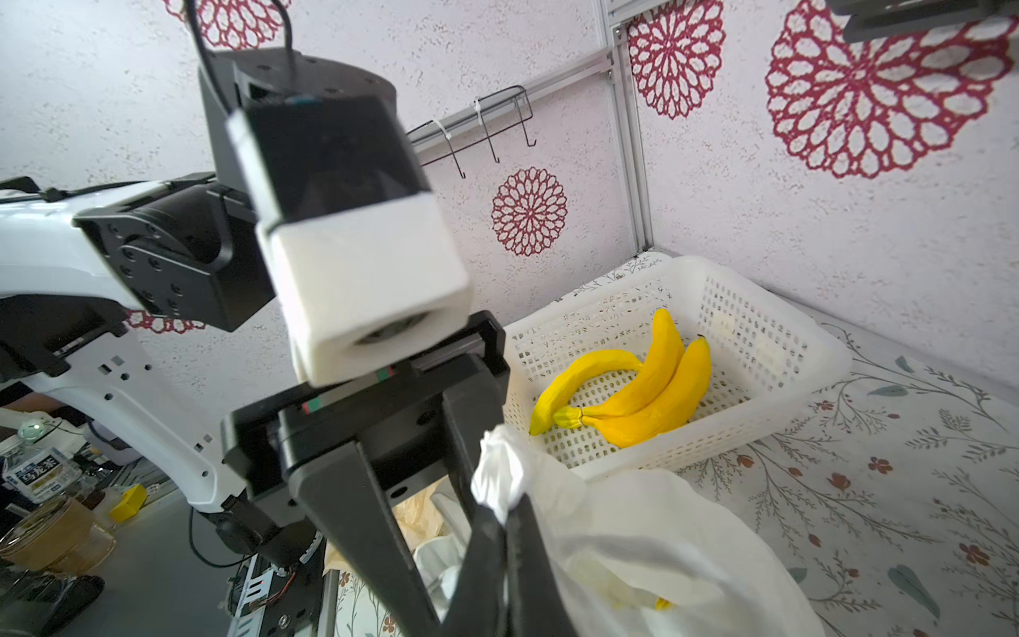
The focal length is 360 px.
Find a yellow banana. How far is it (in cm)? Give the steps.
Location: (596, 363)
Edges: (531, 414), (627, 352)
Size in pixels = √((627 - 531)² + (414 - 352)²) = 114 px
Real size ≈ 16.7 cm
Depth = focal length × real size / size in pixels = 360 × 16.7 / 114 = 52.7 cm
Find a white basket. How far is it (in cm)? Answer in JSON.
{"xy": [776, 356], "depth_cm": 39.5}
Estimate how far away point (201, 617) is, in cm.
46.3
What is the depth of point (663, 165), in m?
0.69
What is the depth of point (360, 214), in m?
0.06
